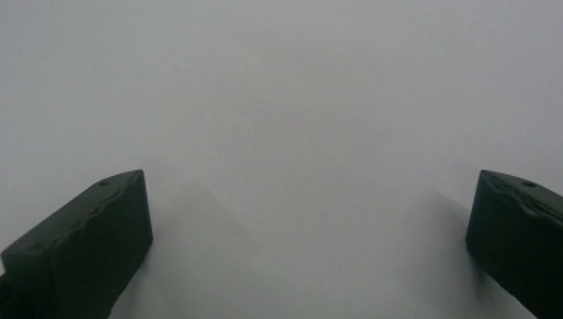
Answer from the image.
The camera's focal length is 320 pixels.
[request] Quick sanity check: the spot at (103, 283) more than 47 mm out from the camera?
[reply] yes
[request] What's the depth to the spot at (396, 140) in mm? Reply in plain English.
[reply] It's about 108 mm away.
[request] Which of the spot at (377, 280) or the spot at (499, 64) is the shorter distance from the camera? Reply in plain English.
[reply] The spot at (377, 280) is nearer the lens.
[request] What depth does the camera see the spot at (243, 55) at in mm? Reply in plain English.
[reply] I'd estimate 126 mm.
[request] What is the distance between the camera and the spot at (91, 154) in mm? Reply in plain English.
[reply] I'd estimate 107 mm.
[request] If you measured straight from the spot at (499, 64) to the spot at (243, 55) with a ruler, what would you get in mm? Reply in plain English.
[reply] My estimate is 98 mm.
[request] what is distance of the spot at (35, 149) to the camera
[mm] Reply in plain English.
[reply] Approximately 107 mm.
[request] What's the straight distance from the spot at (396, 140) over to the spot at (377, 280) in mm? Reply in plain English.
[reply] It's about 46 mm.
